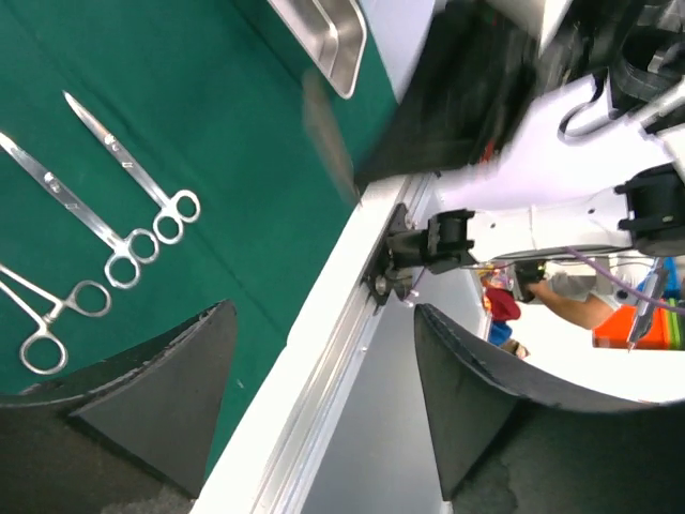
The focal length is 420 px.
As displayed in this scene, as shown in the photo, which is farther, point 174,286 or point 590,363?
point 590,363

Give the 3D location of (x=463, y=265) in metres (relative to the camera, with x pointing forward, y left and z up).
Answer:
(0.610, -0.179, -0.005)

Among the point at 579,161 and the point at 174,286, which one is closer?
the point at 174,286

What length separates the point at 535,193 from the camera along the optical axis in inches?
33.71

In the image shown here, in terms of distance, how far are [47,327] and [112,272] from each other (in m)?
0.058

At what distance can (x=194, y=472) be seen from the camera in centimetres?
10.9

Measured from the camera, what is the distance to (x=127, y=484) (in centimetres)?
7.6

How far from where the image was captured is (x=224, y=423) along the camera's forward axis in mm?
395

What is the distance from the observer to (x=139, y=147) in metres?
0.345

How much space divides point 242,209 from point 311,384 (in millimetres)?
227

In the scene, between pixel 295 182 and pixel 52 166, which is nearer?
pixel 52 166

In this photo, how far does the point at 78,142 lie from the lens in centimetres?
30.6

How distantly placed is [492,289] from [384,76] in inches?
32.15

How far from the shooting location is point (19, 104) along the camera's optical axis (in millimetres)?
277

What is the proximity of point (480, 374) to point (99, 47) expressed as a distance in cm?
37.3

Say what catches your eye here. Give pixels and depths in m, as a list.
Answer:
- steel tray [333,44]: 0.595 m

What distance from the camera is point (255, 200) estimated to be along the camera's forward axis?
0.452 m

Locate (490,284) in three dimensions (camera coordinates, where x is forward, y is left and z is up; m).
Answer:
(1.288, -0.461, -0.069)
